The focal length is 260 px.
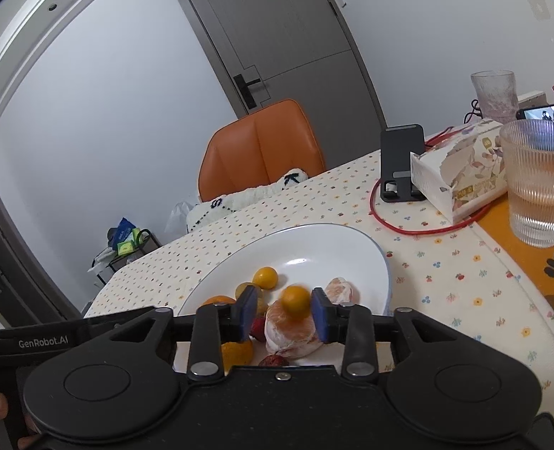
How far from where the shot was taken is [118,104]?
1.485 metres

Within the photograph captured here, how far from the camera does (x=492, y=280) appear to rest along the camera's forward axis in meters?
0.158

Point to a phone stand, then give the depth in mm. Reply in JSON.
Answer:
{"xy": [401, 160], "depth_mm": 322}

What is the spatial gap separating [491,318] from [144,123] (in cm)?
194.4

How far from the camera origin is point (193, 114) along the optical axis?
5.153 ft

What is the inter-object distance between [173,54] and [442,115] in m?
1.584

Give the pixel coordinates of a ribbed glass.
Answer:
[535,186]

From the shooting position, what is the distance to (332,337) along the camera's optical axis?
0.093 meters

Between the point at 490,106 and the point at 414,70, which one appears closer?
the point at 490,106

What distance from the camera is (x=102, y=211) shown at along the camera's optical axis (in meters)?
1.843

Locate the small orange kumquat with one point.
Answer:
(295,301)

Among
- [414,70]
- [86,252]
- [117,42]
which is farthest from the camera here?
[86,252]

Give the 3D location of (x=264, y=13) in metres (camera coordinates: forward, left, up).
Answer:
(1.265, 0.089, 1.316)

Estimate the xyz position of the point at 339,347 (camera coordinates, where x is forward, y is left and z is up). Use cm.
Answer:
(17.9, -4.6, -9.2)

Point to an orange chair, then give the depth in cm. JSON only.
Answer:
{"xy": [260, 150], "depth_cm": 83.5}

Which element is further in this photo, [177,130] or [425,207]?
[177,130]

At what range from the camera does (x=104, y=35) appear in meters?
1.220

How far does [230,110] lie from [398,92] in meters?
1.021

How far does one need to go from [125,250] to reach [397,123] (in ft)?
6.699

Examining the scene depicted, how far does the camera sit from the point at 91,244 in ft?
6.492

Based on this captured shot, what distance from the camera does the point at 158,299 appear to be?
38.0 centimetres

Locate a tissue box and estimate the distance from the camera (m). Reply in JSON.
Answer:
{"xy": [460, 179], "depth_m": 0.206}
